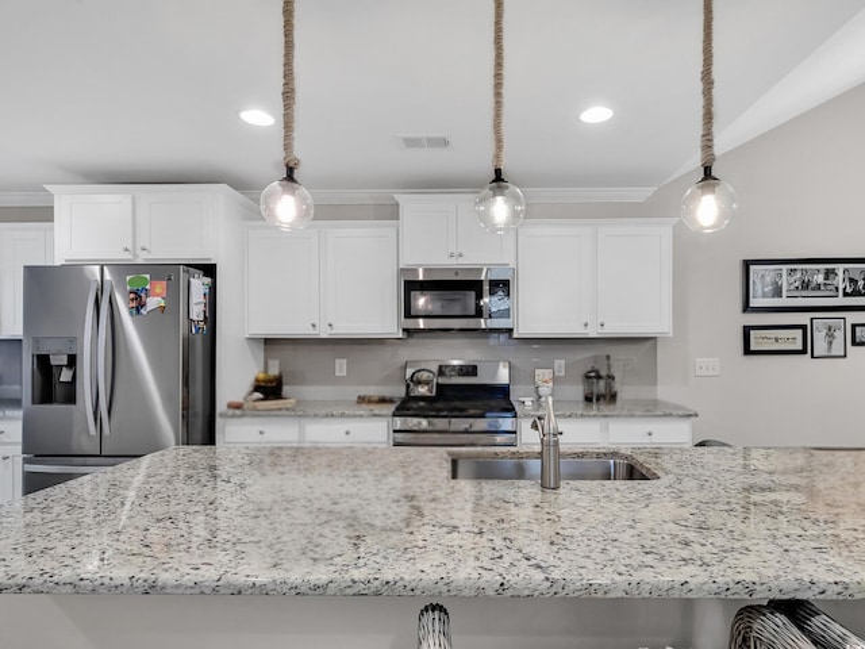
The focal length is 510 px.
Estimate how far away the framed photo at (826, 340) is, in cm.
357.7
